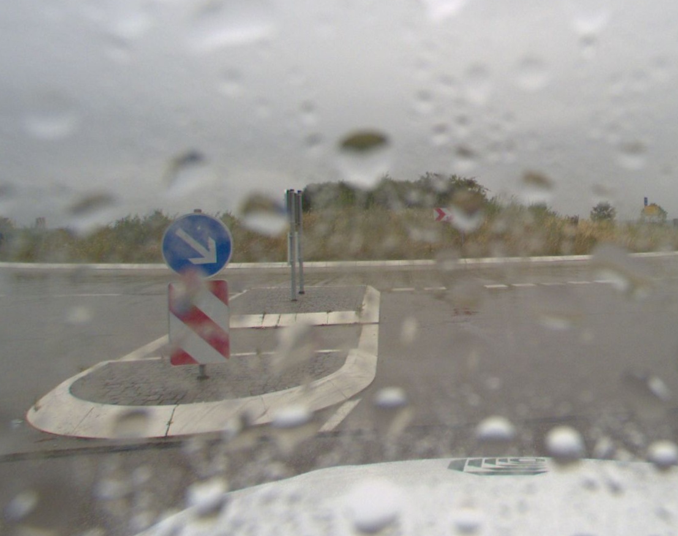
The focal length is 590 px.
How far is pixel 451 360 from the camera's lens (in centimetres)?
679

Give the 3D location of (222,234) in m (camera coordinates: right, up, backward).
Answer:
(-0.99, 0.32, -5.95)

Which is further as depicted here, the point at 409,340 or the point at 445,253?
the point at 445,253

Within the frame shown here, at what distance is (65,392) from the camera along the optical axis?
592 cm

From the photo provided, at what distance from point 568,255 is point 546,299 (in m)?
12.0

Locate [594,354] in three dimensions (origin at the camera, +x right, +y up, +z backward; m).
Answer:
(2.98, -1.02, -6.51)

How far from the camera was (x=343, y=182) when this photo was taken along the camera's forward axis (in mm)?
43304

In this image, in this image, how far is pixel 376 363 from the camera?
6862 mm

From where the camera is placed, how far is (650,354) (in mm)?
6349

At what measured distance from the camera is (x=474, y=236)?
24.2 m

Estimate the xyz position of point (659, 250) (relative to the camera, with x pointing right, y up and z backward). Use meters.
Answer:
(14.41, 0.70, -24.19)

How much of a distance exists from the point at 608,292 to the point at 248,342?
8910mm

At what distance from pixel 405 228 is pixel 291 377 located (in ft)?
64.1

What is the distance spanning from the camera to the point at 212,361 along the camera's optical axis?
19.7 feet

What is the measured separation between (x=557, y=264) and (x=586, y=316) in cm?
1332

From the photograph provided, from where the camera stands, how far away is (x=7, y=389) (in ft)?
23.1

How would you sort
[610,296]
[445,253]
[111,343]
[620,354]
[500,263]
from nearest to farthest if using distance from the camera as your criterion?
[111,343] → [620,354] → [610,296] → [500,263] → [445,253]

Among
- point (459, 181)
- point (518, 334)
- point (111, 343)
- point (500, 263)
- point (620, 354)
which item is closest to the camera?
point (111, 343)

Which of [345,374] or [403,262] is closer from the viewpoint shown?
[345,374]

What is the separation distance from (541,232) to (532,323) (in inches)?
696

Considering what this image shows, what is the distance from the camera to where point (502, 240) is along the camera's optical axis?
24064 millimetres

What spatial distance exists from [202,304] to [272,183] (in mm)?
1268

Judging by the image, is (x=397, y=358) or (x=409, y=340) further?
(x=409, y=340)
